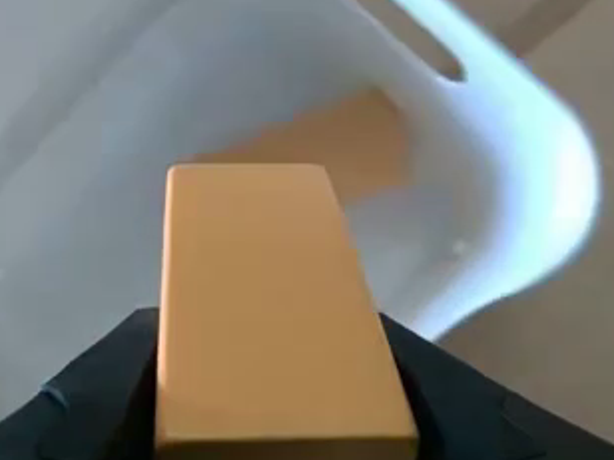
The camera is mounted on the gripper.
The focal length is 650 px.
1. Please determine whether the surface at <563, 243> is closer to the camera than the surface at <100, 261>.
yes
2. Is the surface at <459, 445> or the surface at <58, 303> the nearer one?
surface at <459, 445>
3. What depth would a depth sensor at the camera report for the surface at <22, 269> in mm? Just the number.
218
4. Is the surface at <533, 32> in excess of 500 mm from the lens?
no
5. Between the surface at <563, 243> and the surface at <459, 445>, what's the distance in mm? Just the number.
78
6. Tell me the distance from the viewpoint to the surface at <333, 72>. (in mm) Just the number.
218
